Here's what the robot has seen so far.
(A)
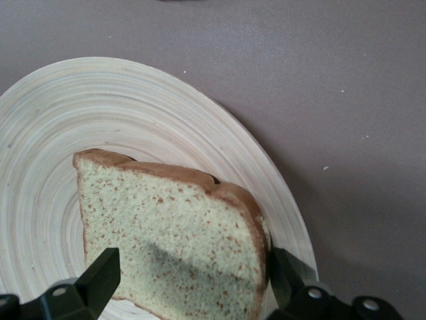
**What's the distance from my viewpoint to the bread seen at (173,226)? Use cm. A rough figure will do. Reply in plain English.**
16 cm.

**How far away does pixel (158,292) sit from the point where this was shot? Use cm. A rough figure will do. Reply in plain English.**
Around 17 cm.

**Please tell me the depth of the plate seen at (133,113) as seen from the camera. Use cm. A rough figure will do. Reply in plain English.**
Around 16 cm.

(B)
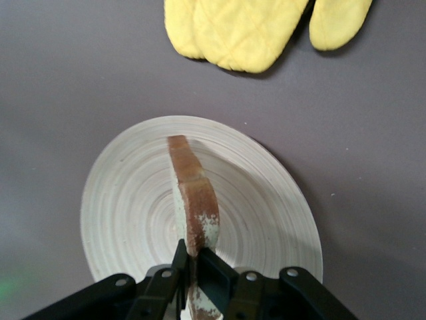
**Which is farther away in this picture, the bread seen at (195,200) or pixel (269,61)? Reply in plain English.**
Pixel (269,61) is further away.

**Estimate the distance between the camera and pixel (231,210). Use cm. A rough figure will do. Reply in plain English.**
About 27 cm from the camera.

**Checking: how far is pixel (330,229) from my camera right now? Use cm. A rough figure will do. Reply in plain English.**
I'd estimate 26 cm.

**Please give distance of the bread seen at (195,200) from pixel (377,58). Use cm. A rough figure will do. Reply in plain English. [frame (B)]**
Around 21 cm, point to point.

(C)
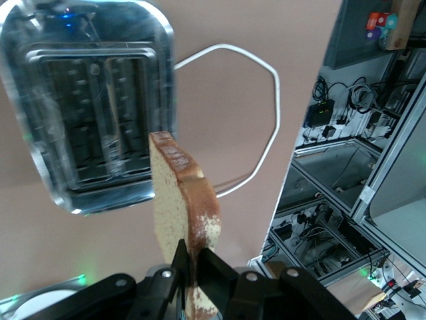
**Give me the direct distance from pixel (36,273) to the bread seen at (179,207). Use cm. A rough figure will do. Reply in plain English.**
I'd say 59 cm.

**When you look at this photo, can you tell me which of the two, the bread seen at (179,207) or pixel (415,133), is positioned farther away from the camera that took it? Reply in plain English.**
Pixel (415,133), I'd say.

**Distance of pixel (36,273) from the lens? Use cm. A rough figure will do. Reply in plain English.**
56 cm.

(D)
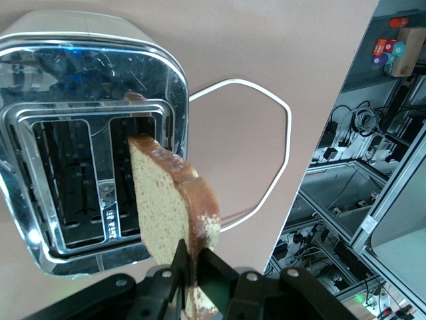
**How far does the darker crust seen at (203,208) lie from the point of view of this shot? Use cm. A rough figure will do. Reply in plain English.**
The depth is 14 cm.

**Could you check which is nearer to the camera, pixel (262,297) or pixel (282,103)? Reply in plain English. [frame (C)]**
Pixel (262,297), by the look of it.

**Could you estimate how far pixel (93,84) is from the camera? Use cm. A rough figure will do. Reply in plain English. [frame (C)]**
25 cm or so.

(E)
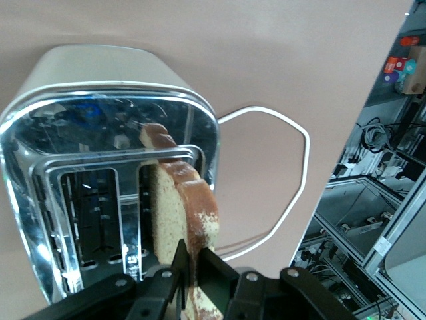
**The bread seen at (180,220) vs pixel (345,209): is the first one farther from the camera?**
no

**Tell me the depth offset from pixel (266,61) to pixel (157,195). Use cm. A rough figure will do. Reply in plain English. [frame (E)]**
Around -18 cm, I think.

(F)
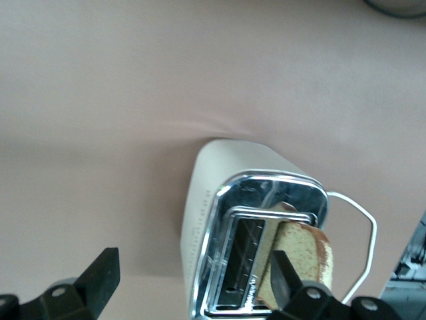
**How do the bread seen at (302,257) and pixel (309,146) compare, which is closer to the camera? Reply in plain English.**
The bread seen at (302,257) is in front.

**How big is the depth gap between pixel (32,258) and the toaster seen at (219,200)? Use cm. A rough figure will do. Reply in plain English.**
Estimated 16 cm.

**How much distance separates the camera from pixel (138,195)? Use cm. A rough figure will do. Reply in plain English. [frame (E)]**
About 20 cm.

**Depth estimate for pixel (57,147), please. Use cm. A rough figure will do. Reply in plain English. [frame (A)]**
Estimated at 20 cm.

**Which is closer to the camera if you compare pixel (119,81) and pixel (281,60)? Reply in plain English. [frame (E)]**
Pixel (119,81).

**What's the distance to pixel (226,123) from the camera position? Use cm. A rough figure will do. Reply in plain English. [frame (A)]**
Pixel (226,123) sits about 14 cm away.

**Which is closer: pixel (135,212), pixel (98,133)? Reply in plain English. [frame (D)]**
Going with pixel (98,133).

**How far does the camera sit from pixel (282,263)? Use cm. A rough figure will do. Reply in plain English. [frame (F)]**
I'd estimate 13 cm.

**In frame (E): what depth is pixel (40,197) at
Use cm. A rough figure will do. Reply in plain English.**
I'd estimate 17 cm.

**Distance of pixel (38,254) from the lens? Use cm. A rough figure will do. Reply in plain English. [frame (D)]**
Approximately 24 cm.

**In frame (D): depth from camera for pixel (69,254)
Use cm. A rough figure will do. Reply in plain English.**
Roughly 26 cm.

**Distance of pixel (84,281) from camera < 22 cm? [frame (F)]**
yes

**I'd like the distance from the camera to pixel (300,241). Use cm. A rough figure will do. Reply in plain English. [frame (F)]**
Roughly 29 cm from the viewpoint.

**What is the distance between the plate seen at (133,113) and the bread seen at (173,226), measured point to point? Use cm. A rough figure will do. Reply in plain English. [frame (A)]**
approx 8 cm

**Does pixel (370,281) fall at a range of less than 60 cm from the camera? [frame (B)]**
yes

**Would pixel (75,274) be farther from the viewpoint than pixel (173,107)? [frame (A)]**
yes

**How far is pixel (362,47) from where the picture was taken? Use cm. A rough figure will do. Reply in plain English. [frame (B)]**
That's 23 cm.

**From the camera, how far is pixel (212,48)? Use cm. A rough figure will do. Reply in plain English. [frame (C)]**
I'd estimate 46 cm.

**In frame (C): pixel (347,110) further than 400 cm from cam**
no

